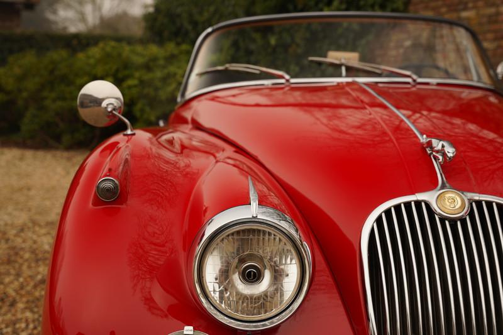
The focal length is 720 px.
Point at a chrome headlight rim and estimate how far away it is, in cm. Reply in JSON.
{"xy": [263, 220], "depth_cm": 135.8}
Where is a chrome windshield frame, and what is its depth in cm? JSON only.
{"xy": [327, 14], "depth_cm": 239.4}
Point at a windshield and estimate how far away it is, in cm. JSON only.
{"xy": [337, 45], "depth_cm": 239.0}
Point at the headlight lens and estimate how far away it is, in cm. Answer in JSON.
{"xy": [251, 271], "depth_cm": 136.4}
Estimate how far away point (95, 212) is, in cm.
150.8
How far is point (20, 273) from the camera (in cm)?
294.4
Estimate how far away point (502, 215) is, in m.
1.487
